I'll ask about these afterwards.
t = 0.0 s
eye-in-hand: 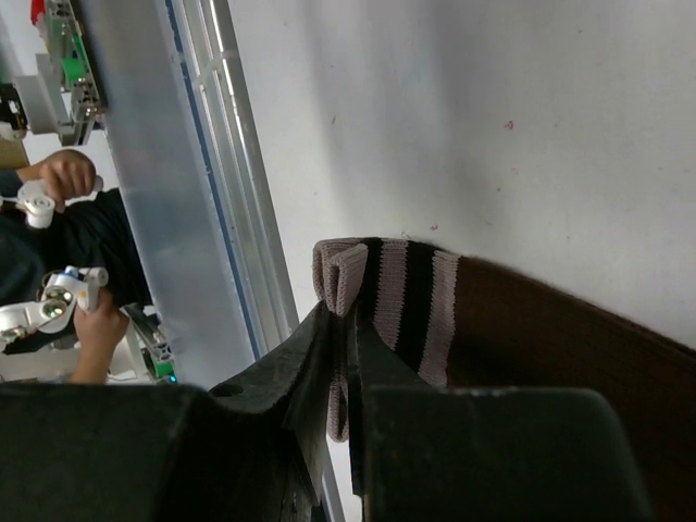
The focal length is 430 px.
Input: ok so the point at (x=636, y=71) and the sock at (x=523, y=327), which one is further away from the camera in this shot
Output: sock at (x=523, y=327)
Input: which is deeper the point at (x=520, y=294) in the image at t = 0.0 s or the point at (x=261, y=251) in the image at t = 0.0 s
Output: point at (x=261, y=251) in the image at t = 0.0 s
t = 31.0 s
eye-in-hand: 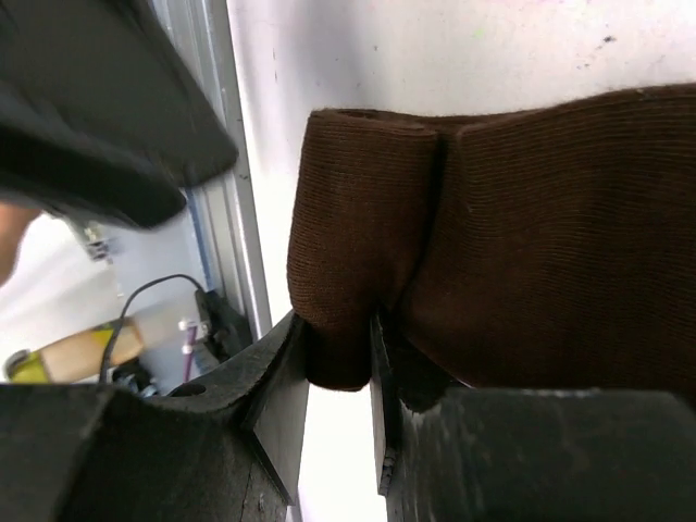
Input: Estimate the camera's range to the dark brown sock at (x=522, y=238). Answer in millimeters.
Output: 100
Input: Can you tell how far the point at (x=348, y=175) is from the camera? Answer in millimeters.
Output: 117
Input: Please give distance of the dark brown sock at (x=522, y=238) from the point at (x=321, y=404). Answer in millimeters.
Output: 170
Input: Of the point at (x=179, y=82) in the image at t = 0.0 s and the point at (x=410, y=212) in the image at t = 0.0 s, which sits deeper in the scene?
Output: point at (x=179, y=82) in the image at t = 0.0 s
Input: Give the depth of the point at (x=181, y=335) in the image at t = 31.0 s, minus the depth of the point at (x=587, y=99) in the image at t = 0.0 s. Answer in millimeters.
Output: 357
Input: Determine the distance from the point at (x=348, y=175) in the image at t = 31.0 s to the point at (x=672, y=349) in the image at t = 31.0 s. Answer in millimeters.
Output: 83
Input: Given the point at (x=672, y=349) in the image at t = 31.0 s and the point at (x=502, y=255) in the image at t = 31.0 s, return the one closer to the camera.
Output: point at (x=672, y=349) in the image at t = 31.0 s
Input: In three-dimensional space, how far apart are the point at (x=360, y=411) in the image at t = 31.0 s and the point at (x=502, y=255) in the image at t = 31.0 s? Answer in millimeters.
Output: 128
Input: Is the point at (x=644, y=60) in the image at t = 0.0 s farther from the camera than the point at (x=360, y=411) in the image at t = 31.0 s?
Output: no
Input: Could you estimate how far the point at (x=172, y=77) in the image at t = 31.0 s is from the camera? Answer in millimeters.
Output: 73
